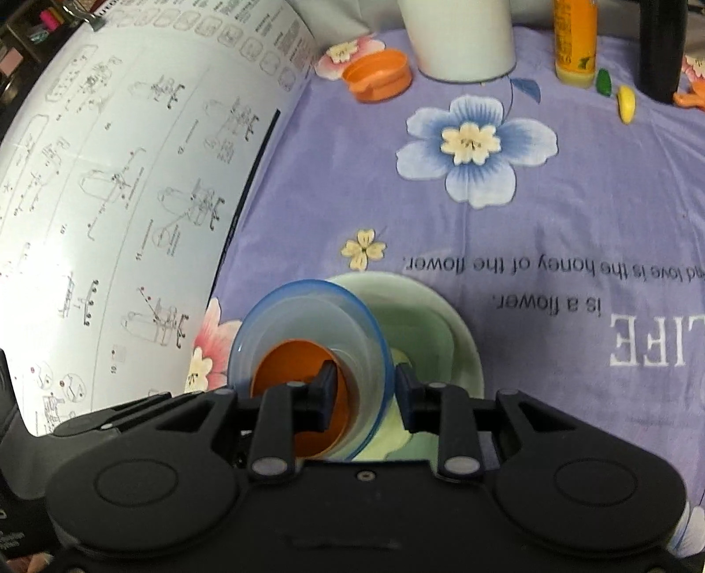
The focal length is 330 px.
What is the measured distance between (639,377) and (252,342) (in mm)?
259

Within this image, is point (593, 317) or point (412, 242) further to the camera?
point (412, 242)

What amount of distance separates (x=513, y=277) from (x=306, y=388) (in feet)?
0.634

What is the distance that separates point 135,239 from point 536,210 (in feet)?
1.354

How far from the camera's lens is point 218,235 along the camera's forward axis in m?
0.378

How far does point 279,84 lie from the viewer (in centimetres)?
42.1

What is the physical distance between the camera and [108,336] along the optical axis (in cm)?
28.6

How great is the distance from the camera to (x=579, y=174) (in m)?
0.245

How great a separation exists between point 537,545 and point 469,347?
178 mm

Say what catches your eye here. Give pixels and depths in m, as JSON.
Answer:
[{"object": "orange bowl", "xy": [291, 366], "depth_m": 0.156}, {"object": "large white instruction sheet", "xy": [110, 199], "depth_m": 0.281}, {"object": "green square plate", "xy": [423, 335], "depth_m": 0.225}]

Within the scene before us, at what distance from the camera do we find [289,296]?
0.163 meters

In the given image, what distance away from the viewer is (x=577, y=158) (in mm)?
252

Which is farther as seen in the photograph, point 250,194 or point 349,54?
point 349,54

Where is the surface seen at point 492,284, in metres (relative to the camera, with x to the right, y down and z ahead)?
(0.097, -0.005, 0.236)

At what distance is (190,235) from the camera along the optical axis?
0.350 m

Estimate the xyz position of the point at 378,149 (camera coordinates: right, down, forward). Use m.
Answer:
(0.015, -0.157, 0.340)

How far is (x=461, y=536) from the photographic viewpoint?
0.125ft
